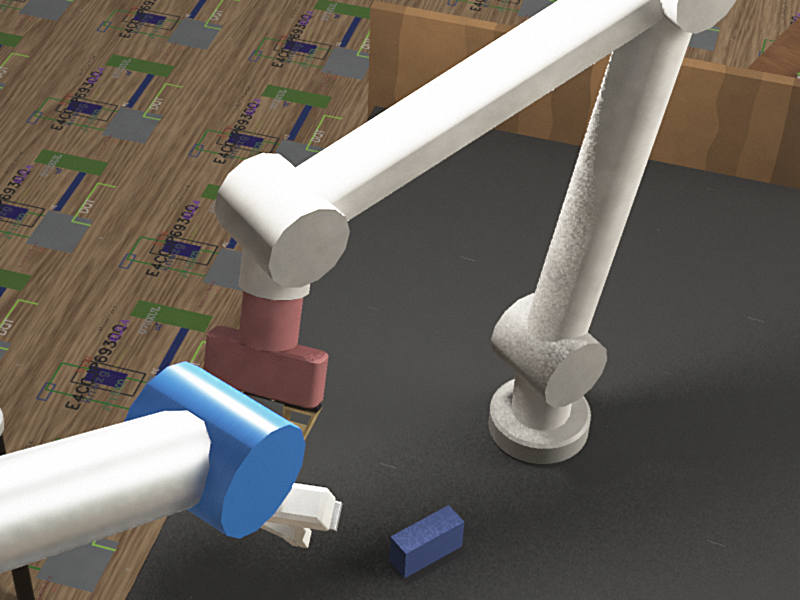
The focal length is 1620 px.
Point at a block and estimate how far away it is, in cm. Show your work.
Pixel: (426, 541)
Endpoints: (390, 561), (463, 521)
Span in pixels = √((463 - 390)² + (561 - 521)²) = 83 px
Real span ≈ 9.3 cm
Depth = focal length × real span / span in pixels = 1620 × 9.3 / 83 = 181.5 cm
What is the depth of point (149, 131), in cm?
361.9
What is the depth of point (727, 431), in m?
1.988
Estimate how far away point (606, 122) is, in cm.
168.7
